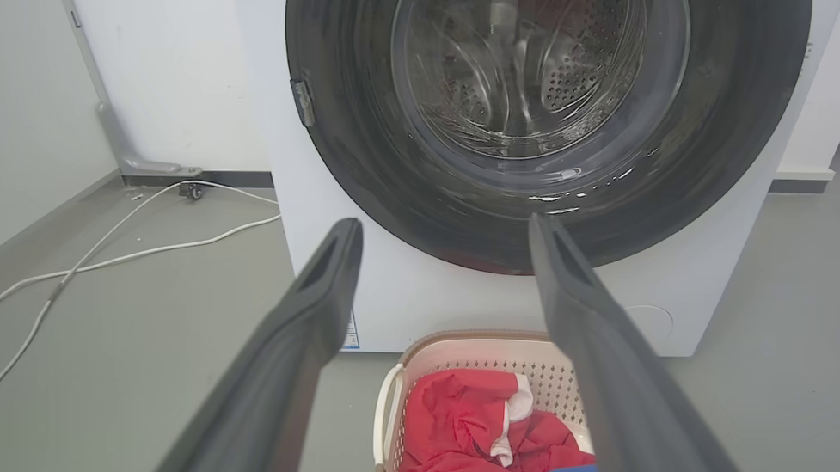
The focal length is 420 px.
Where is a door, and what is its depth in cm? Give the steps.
Pixel: (331, 32)
Opposite edges: (292, 88), (790, 88)
Size in the image = 790 - 292 = 498 px
Real size ≈ 48.6 cm
Distance from the camera = focal length · real size / size in the image = 420 · 48.6 / 498 = 41.0 cm
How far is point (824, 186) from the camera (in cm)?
117.3
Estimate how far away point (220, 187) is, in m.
1.20
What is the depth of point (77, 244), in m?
0.96
